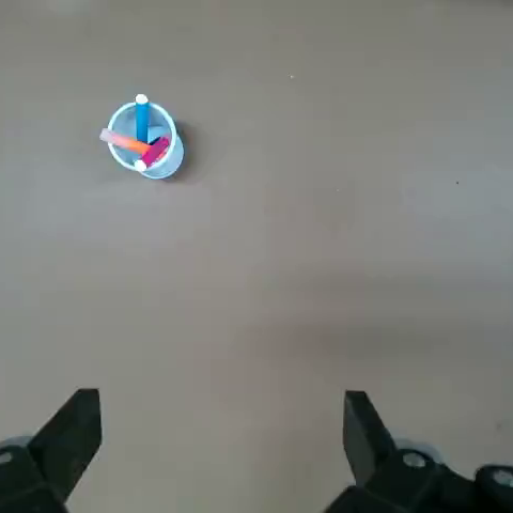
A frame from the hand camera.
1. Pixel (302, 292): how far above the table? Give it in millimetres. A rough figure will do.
0
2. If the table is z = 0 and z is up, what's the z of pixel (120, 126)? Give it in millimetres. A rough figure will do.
76
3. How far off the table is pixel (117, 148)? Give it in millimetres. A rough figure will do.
90
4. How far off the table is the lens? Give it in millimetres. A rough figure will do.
642
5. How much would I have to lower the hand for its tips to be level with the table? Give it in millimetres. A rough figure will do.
490
